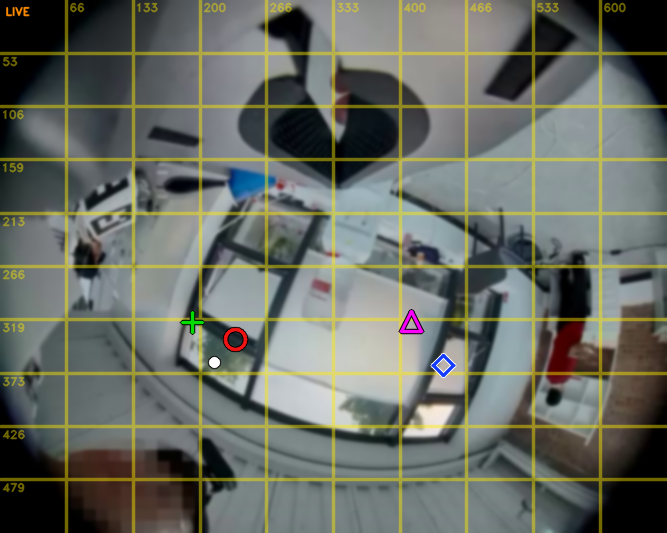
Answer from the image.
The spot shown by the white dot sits 4.3 ft from the camera.
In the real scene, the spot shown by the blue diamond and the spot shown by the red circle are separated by 7.6 ft, point to point.
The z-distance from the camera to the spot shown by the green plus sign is 4.5 ft.
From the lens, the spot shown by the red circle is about 4.3 ft away.
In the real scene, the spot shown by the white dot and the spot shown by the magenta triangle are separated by 7.2 ft, point to point.
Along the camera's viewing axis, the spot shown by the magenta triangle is 4.9 ft out.
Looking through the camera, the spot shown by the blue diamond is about 4.8 ft away.
